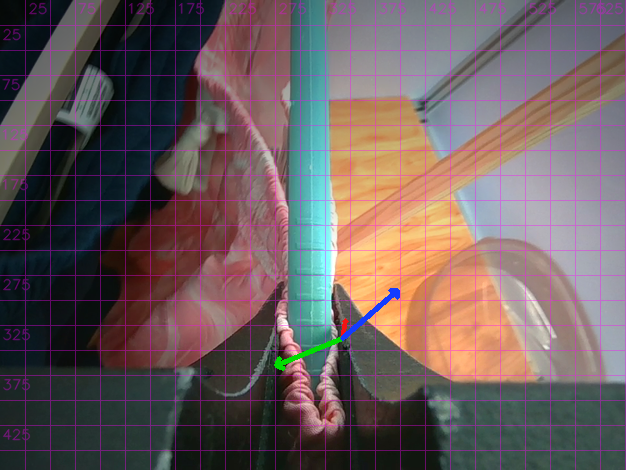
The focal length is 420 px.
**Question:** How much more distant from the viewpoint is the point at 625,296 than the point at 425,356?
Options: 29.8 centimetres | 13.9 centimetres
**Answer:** 13.9 centimetres

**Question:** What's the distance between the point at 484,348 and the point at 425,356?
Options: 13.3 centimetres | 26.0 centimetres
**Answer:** 26.0 centimetres

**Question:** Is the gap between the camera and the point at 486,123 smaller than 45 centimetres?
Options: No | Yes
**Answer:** No

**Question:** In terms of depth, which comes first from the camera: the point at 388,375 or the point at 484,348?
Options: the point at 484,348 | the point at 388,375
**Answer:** the point at 388,375

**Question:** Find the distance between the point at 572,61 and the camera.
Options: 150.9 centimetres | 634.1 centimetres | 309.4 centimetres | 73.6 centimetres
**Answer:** 73.6 centimetres

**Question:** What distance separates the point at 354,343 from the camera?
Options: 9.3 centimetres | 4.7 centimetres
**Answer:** 9.3 centimetres

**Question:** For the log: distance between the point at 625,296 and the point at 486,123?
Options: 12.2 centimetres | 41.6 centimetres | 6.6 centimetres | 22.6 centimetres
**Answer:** 41.6 centimetres

